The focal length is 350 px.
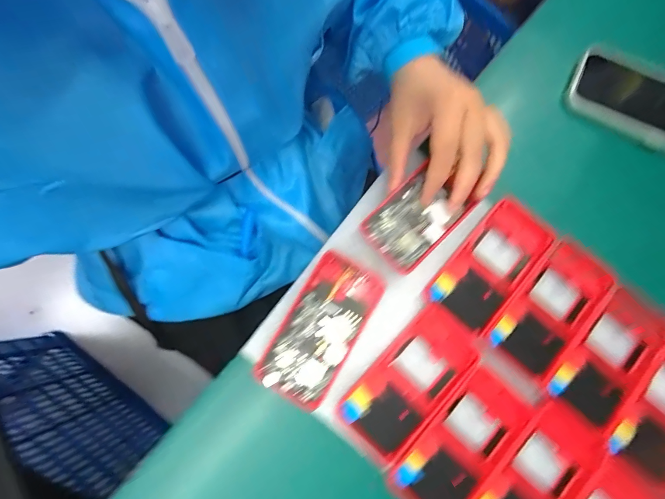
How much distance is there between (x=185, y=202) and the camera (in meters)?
0.288

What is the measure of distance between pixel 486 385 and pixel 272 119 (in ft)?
0.917

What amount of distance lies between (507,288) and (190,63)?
29.7 cm

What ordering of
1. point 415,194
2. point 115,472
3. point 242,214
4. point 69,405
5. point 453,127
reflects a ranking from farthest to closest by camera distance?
point 69,405 → point 115,472 → point 242,214 → point 415,194 → point 453,127

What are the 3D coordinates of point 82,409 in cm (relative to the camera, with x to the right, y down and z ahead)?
(-59.1, 37.9, 83.3)

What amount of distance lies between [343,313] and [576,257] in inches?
8.25

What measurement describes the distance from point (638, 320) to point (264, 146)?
0.369 m

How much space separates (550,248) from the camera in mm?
313

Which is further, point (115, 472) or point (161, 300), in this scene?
point (115, 472)

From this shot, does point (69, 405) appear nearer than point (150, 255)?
No

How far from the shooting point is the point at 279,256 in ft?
1.381

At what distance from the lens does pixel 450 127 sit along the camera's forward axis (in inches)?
11.18

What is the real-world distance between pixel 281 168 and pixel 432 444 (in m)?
0.308

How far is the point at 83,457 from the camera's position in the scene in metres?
0.733

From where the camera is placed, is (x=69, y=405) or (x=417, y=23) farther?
(x=69, y=405)

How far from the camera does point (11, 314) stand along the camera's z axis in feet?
3.391

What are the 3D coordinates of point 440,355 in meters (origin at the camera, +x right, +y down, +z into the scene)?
(0.092, 0.090, 0.301)

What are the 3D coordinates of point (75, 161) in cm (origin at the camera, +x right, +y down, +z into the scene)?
(-16.0, -5.4, 21.8)

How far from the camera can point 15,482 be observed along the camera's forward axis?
11.29 inches

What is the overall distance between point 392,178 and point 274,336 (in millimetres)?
171

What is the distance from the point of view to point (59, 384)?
862mm

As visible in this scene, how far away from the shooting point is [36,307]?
1116 mm

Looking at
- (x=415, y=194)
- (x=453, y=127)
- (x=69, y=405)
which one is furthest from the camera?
(x=69, y=405)
